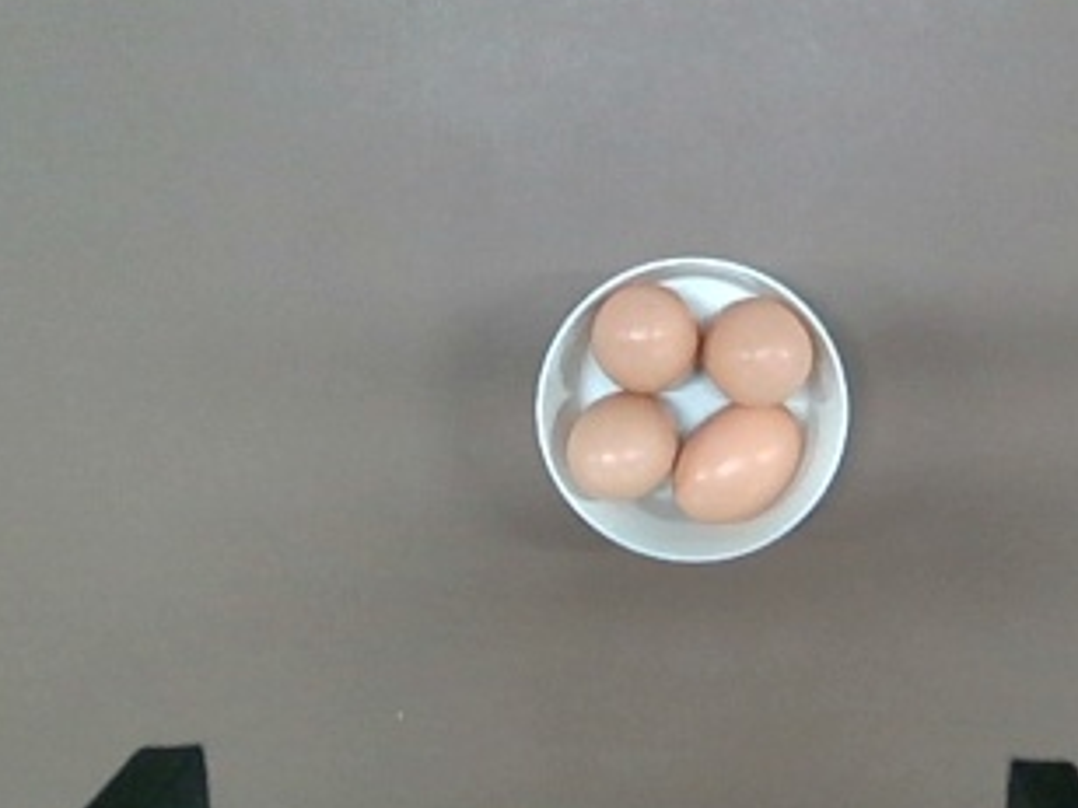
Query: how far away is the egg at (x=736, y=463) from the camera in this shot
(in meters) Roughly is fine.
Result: 0.51
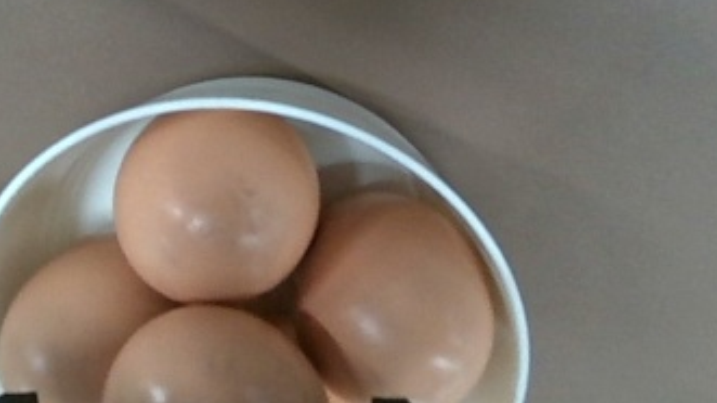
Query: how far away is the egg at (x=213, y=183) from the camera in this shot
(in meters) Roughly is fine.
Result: 0.15
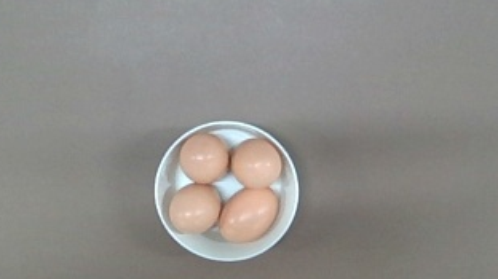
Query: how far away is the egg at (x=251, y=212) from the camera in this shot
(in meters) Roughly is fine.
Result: 0.51
